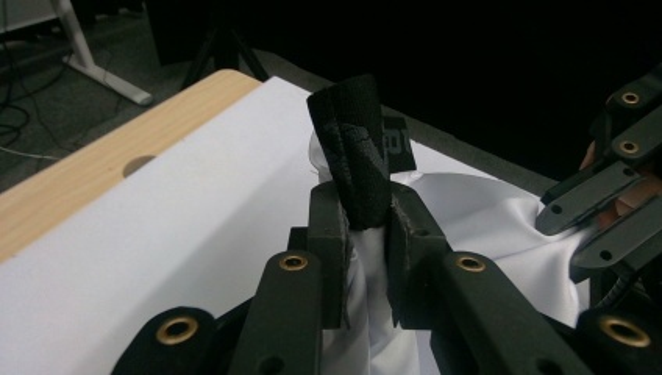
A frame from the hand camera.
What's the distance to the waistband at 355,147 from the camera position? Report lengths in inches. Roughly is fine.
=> Its depth is about 4 inches.
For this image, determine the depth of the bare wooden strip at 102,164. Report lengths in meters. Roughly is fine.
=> Looks like 0.40 meters.
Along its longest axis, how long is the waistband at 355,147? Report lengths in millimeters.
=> Around 39 millimeters long.
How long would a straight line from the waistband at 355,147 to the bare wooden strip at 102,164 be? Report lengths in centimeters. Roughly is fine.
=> They're about 42 centimeters apart.
